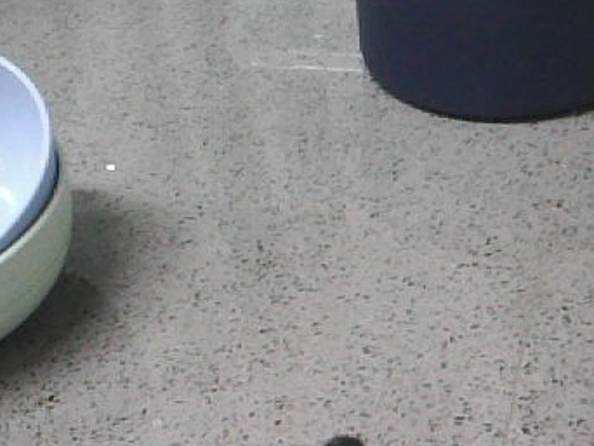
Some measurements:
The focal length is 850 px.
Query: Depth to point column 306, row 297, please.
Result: 34.2 cm
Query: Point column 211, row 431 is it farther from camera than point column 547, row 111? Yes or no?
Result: no
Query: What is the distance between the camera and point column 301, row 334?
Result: 32.7 cm
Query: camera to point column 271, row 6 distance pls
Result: 55.2 cm
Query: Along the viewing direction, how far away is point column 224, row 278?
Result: 35.8 cm
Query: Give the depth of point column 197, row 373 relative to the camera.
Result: 31.8 cm
